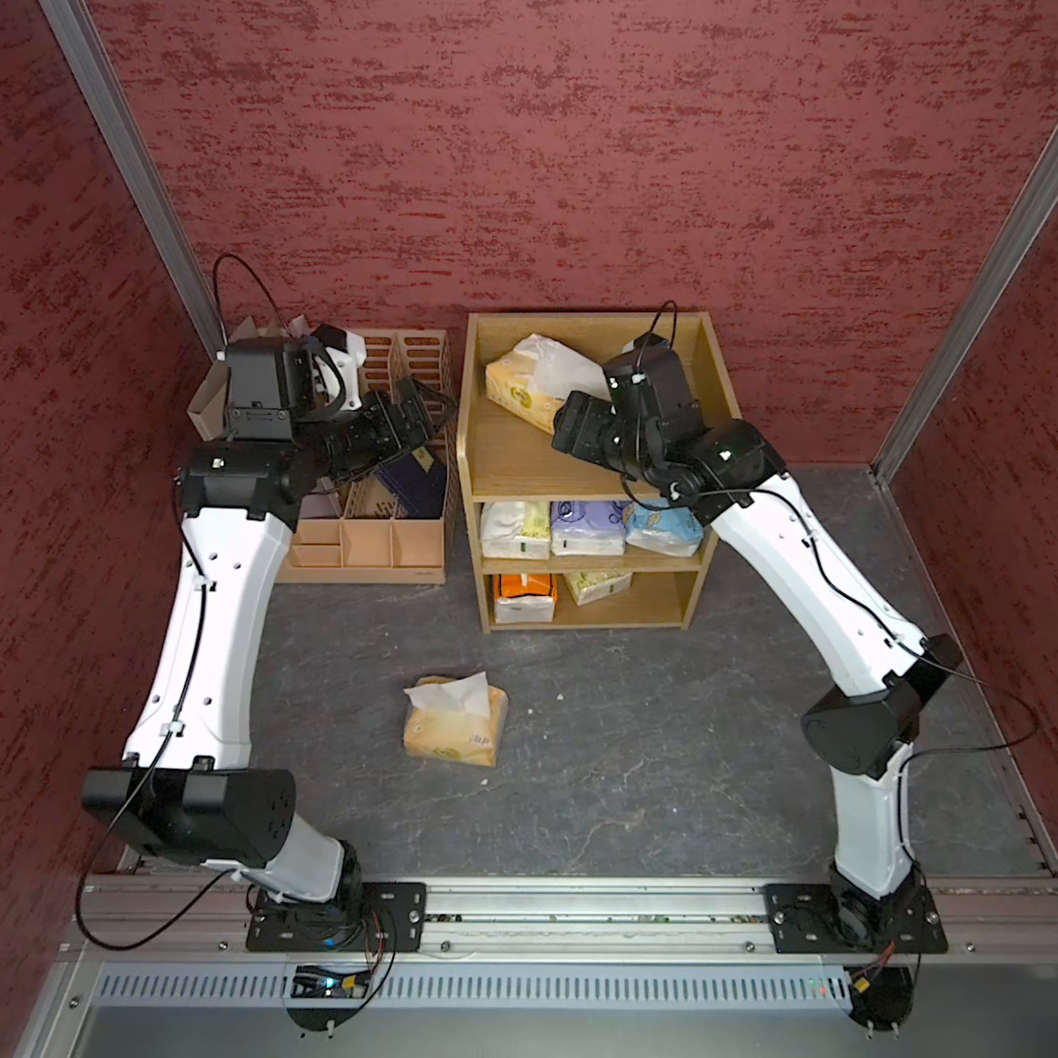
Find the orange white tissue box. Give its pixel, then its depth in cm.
(522, 599), 94.3 cm
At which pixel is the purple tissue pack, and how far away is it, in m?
(580, 528), 0.854 m
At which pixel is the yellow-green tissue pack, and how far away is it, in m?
(510, 528), 0.839 m
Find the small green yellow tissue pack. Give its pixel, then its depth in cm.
(606, 584), 98.9 cm
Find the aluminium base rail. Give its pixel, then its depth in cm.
(176, 916), 44.8 cm
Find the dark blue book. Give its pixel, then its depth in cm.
(418, 492), 108.5 cm
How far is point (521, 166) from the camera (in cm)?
84.3
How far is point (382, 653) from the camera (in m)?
0.980
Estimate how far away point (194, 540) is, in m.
0.458
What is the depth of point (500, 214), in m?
0.895
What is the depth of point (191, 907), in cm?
45.6
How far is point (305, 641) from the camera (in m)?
0.992
